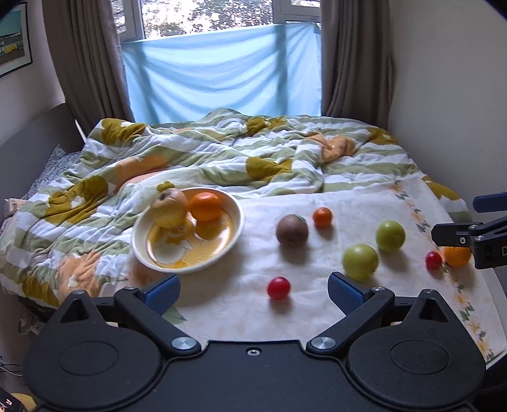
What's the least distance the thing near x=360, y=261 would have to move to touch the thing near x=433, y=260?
about 111 millimetres

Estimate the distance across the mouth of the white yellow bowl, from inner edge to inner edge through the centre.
about 177 millimetres

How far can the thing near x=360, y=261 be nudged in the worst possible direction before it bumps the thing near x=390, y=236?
about 45 millimetres

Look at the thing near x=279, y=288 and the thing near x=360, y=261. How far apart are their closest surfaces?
about 80 millimetres

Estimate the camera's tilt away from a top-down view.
about 49 deg

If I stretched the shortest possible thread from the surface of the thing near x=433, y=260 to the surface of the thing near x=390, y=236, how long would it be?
about 52 millimetres

